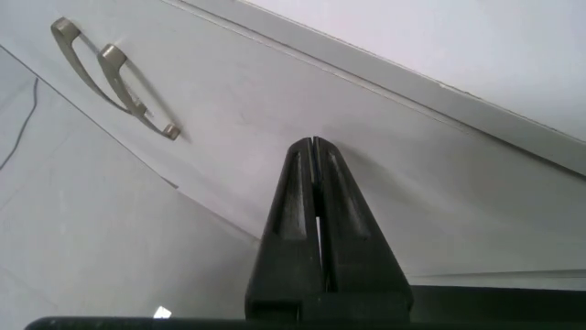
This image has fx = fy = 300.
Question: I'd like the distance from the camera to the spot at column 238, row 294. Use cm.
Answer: Approximately 77.7 cm.

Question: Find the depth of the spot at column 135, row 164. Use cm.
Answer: 86.9 cm or so.

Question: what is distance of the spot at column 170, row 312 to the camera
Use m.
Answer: About 0.783 m.

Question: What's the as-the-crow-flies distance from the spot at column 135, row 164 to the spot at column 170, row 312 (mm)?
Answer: 421 mm or so.

